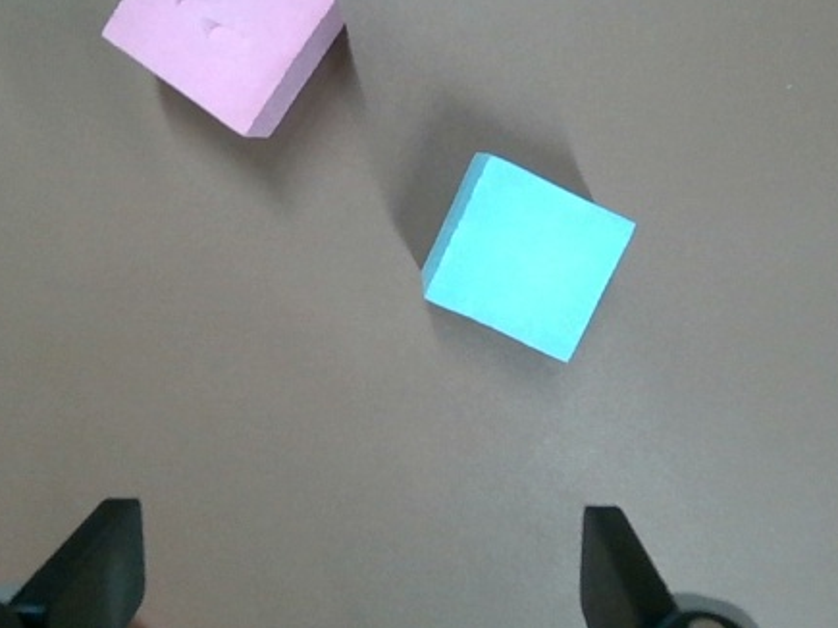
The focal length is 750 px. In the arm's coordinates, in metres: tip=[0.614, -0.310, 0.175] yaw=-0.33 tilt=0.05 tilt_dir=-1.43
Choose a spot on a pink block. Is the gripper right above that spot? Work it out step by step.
Pink block: at (226, 22)
Spot straight below the gripper: (379, 346)
Offset right in the picture ≈ -0.050 m
Offset up in the picture ≈ 0.134 m
Picture right, in the arm's axes = (cos(yaw), sin(yaw)) = (cos(-0.33), sin(-0.33)) = (0.946, -0.324)
Picture up, in the arm's axes = (-sin(yaw), cos(yaw)) = (0.324, 0.946)
Move = offset right × picture right + offset up × picture up = -0.050 × (0.946, -0.324) + 0.134 × (0.324, 0.946) = (-0.004, 0.143) m
Target = tip + move = (0.614, -0.310) + (-0.004, 0.143) = (0.610, -0.167) m
Distance to move = √((-0.004)² + 0.143²) = 0.143 m
Lined up (within 0.02 m)? 0.143 ≥ 0.02, so no
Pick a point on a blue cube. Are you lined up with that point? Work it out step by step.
Blue cube: at (526, 253)
Spot straight below the gripper: (379, 346)
Offset right in the picture ≈ 0.057 m
Offset up in the picture ≈ 0.049 m
Picture right, in the arm's axes = (cos(yaw), sin(yaw)) = (cos(-0.33), sin(-0.33)) = (0.946, -0.324)
Picture up, in the arm's axes = (-sin(yaw), cos(yaw)) = (0.324, 0.946)
Move = offset right × picture right + offset up × picture up = 0.057 × (0.946, -0.324) + 0.049 × (0.324, 0.946) = (0.070, 0.028) m
Target = tip + move = (0.614, -0.310) + (0.070, 0.028) = (0.684, -0.282) m
Distance to move = √(0.070² + 0.028²) = 0.075 m
Lined up (within 0.02 m)? 0.075 ≥ 0.02, so no
